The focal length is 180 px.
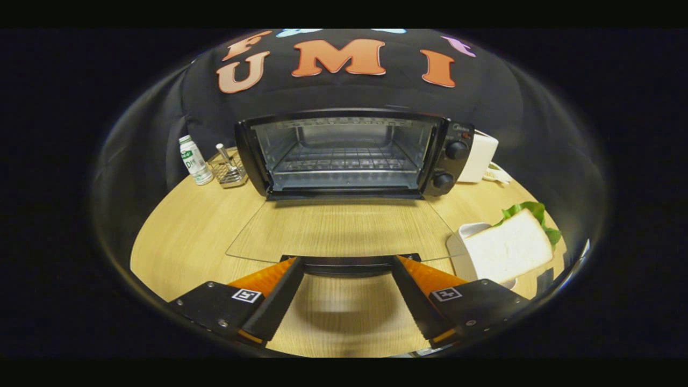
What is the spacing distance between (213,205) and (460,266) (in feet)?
1.73

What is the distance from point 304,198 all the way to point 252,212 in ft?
0.41

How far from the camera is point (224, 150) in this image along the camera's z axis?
300 millimetres

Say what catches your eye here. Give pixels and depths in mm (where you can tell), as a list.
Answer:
- white box-like appliance (478,156): 301 mm
- bare wire rack (344,159)
- white plate (457,252): 204 mm
- black toaster oven (453,141): 214 mm
- small white bottle (194,159)
- wire basket (230,173)

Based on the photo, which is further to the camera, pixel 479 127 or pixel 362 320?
pixel 479 127

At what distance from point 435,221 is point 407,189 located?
84 mm

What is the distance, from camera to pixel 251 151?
0.24 metres

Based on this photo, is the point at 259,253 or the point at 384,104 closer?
the point at 259,253

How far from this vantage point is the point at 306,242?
0.27 metres

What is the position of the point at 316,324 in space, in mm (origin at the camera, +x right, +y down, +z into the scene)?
(-42, 182, 167)

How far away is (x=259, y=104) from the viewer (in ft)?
1.97

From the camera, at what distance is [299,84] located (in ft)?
1.79

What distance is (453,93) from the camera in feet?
1.72

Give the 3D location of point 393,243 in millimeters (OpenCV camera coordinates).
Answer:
(69, 77, 262)

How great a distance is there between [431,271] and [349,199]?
0.24 metres

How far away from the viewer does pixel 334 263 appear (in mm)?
192

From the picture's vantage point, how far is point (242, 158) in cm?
24.1

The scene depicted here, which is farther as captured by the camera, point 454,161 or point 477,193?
point 477,193
